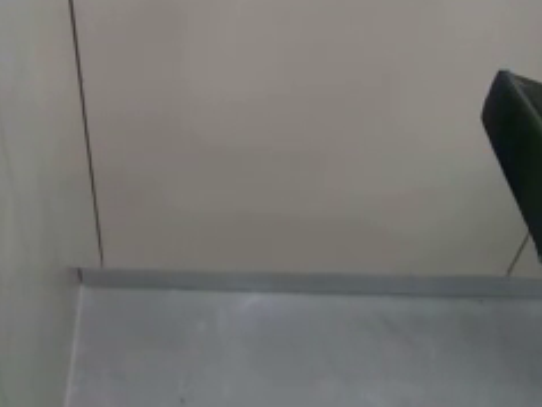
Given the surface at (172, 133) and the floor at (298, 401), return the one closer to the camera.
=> The surface at (172, 133).
